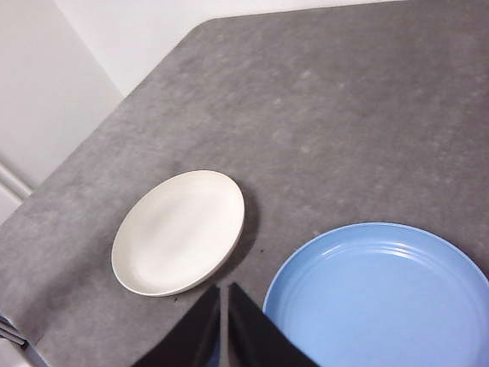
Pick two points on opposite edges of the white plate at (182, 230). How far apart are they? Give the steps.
Actual size ~ 19.4 cm
Opposite edges: (126, 286), (232, 180)
Size in the image = sqrt((232 - 126)**2 + (286 - 180)**2) = 150 px
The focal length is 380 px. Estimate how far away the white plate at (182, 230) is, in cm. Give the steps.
Distance from the camera = focal length * actual size / size in the image = 380 * 19.4 / 150 = 49.1 cm
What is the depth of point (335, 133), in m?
0.527
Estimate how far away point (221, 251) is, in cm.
46.8
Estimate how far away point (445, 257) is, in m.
0.349
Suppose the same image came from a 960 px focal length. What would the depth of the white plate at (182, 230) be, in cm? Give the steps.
Distance from the camera = focal length * actual size / size in the image = 960 * 19.4 / 150 = 124.2 cm
